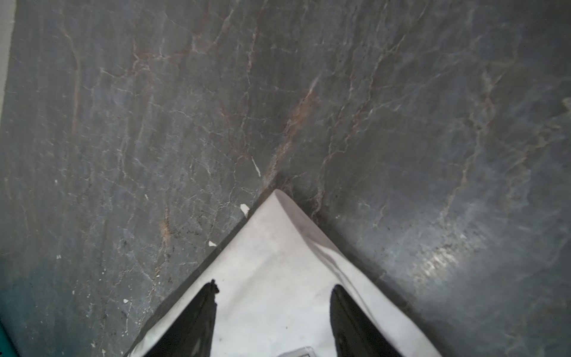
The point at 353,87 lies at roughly 12 centimetres from the camera.
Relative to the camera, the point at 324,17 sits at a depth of 12 centimetres.
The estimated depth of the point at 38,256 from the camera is 32 centimetres.
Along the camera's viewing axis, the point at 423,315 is 12 centimetres out.
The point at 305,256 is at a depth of 14 centimetres.
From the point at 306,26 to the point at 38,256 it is 49 centimetres.
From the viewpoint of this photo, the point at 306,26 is 12 centimetres away.
